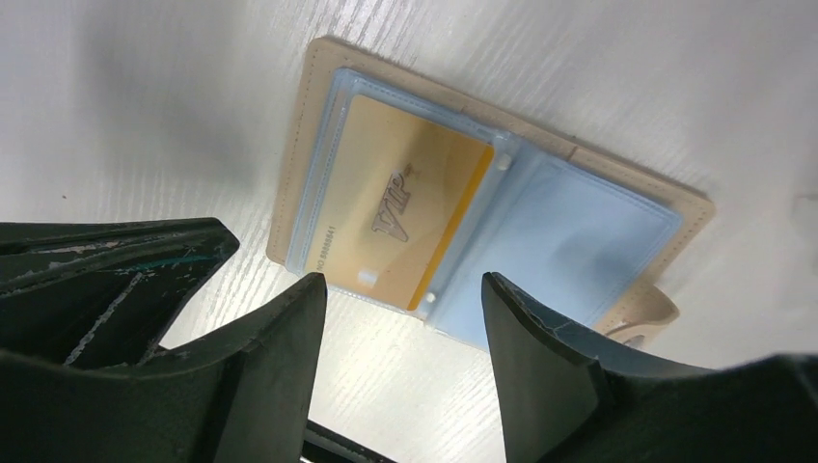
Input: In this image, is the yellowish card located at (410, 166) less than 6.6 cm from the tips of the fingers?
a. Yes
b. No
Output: a. Yes
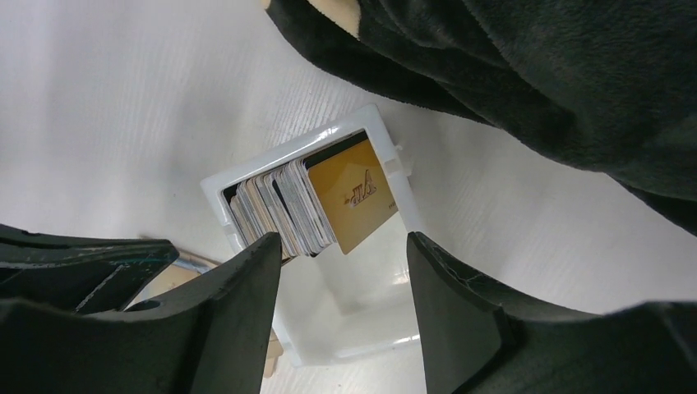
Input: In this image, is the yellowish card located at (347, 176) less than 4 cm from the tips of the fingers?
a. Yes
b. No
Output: b. No
